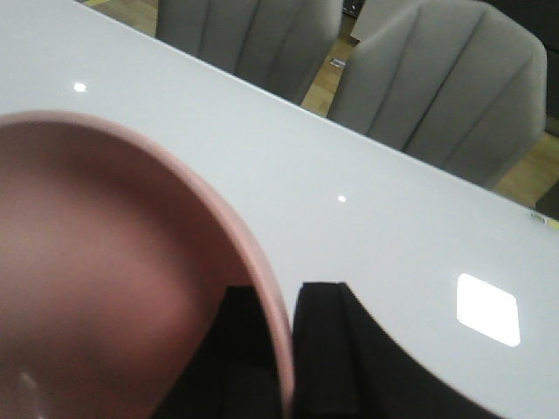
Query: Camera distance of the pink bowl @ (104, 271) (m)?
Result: It's 0.153 m away.
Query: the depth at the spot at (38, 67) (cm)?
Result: The camera is 61.9 cm from the spot at (38, 67).
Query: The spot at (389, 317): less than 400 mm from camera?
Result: no
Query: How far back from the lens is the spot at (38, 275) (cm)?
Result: 15.0 cm from the camera.
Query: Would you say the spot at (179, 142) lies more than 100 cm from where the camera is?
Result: no
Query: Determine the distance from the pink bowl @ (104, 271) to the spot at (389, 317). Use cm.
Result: It comes to 39.3 cm.
